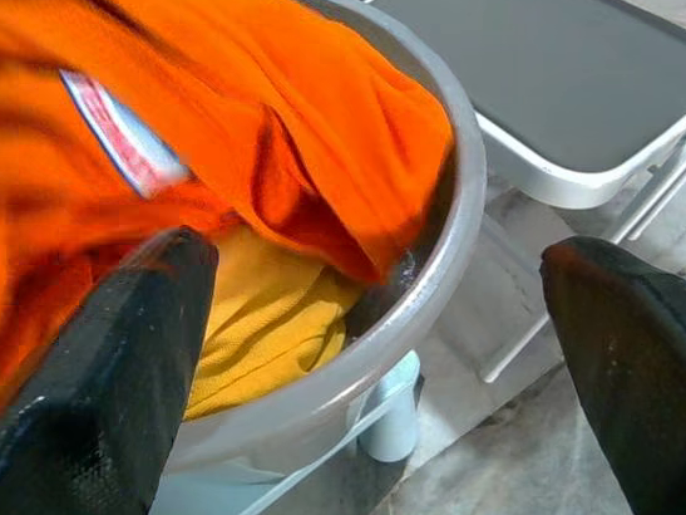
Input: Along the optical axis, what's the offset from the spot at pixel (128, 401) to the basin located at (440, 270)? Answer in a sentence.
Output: From the camera, the basin located at (440, 270) is more distant than the spot at pixel (128, 401) by 155mm.
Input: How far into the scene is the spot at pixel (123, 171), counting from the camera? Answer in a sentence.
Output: Seen from the camera, the spot at pixel (123, 171) lies at a depth of 165mm.
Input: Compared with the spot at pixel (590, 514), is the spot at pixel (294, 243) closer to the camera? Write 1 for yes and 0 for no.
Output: 1
